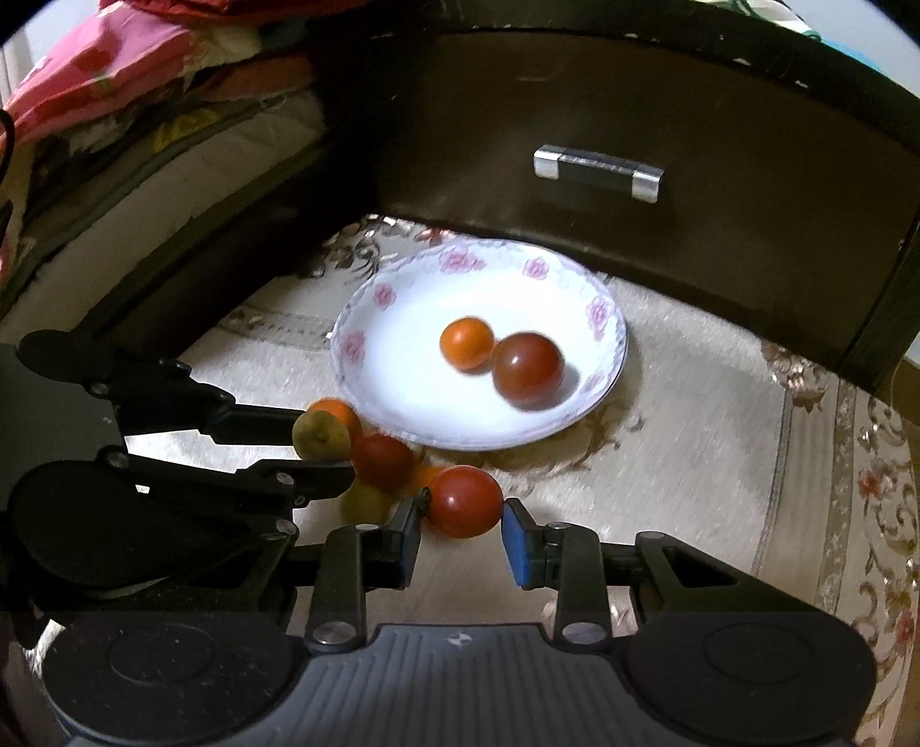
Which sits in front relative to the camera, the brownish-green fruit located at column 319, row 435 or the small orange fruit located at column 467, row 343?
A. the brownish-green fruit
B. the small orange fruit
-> A
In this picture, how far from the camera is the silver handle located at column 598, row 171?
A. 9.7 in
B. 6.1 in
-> A
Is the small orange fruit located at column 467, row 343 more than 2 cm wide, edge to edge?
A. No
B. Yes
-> B
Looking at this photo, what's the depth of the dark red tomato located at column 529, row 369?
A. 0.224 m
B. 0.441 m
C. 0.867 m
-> A
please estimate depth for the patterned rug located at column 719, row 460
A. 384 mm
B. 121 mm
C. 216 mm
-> C
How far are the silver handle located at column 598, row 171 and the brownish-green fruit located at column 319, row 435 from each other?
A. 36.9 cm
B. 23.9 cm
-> B
